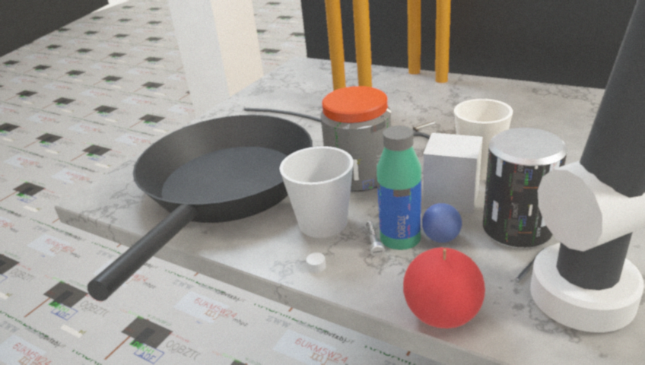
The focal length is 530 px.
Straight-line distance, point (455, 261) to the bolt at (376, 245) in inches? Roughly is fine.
5 in.

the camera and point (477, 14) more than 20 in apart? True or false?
True.

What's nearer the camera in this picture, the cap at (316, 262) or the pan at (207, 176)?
The cap.

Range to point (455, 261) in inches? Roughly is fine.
18 in.

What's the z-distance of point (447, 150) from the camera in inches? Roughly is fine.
24 in.

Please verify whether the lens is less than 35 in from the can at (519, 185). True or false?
True.

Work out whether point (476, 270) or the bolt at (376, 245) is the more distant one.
The bolt at (376, 245).

